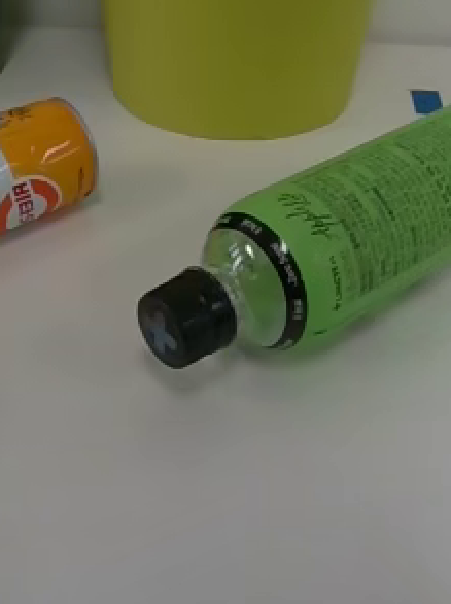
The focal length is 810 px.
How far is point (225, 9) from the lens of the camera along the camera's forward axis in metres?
0.415

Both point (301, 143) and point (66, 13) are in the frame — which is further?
point (66, 13)

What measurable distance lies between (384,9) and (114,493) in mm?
453

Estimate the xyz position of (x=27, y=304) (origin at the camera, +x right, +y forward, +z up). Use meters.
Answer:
(-0.085, 0.347, 0.000)

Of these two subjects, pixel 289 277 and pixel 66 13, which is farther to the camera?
pixel 66 13

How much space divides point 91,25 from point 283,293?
39.8 cm

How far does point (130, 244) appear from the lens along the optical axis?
1.261 ft

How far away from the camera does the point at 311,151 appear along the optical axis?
0.465m

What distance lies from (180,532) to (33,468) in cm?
5.6

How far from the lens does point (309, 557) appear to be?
10.22 inches

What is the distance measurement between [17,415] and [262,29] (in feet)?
0.805

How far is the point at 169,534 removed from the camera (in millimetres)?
264

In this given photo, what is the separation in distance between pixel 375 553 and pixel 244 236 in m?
0.115

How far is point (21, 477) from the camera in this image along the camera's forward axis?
278 mm

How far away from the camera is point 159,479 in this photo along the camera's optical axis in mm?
280

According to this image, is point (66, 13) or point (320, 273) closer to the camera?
point (320, 273)

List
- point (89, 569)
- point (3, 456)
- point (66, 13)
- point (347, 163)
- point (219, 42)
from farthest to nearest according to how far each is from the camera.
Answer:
point (66, 13)
point (219, 42)
point (347, 163)
point (3, 456)
point (89, 569)

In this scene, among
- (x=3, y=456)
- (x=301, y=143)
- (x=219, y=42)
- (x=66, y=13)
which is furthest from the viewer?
(x=66, y=13)

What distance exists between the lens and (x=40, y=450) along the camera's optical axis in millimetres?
287

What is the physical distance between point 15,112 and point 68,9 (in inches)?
10.19

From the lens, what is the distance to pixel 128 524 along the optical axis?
0.871 ft

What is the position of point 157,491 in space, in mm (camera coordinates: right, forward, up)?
(-23, 276, -62)

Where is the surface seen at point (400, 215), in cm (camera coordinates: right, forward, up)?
(6.8, 31.5, 3.4)
